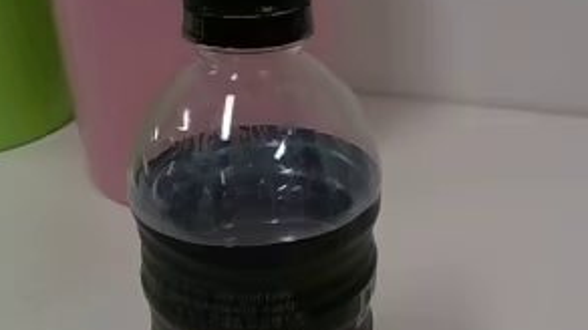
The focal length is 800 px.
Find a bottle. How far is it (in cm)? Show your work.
Position in the image: (258, 264)
Edge pixels: (139, 235), (373, 235)
Size in pixels = 373 − 139 = 234 px
Physical size ≈ 6.2 cm
Distance = focal length × physical size / size in pixels = 800 × 6.2 / 234 = 21.2 cm
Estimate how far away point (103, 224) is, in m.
0.429
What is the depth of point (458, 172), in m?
0.461
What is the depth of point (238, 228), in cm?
19.4
